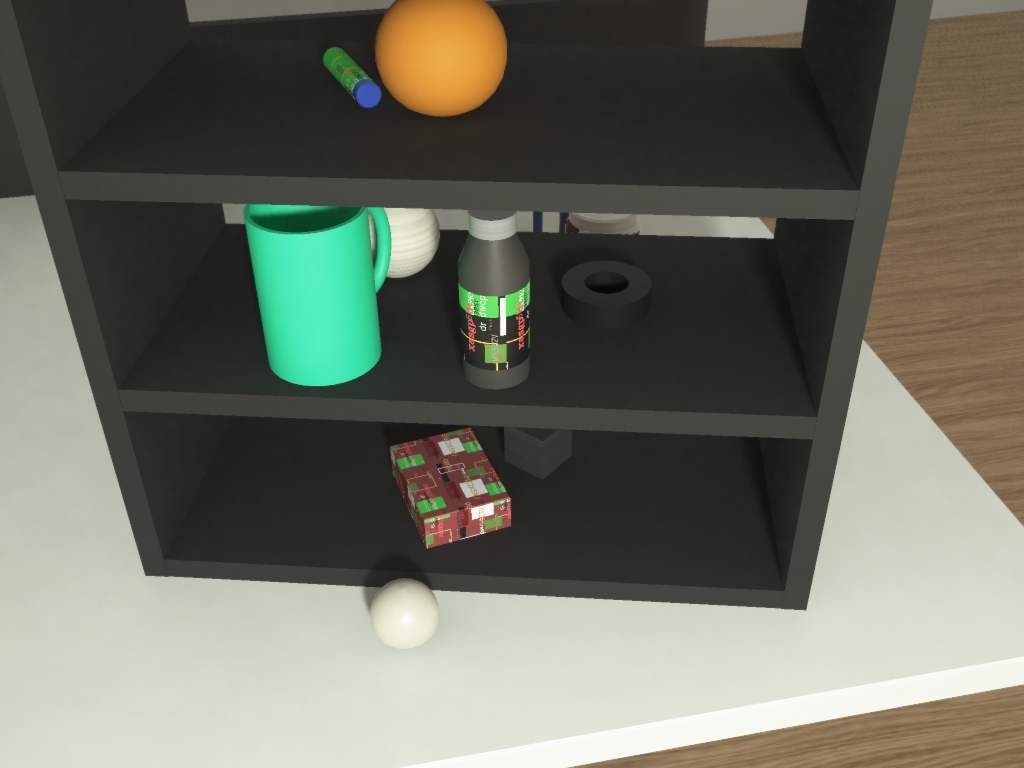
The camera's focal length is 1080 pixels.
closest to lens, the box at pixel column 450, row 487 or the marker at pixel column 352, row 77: The marker.
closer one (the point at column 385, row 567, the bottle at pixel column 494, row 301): The bottle at pixel column 494, row 301.
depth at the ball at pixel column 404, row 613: 0.723 m.
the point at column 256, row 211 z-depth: 0.692 m.
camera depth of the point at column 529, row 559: 0.796 m.
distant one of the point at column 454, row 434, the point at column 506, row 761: The point at column 454, row 434.
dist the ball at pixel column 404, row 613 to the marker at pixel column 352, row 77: 0.353 m.
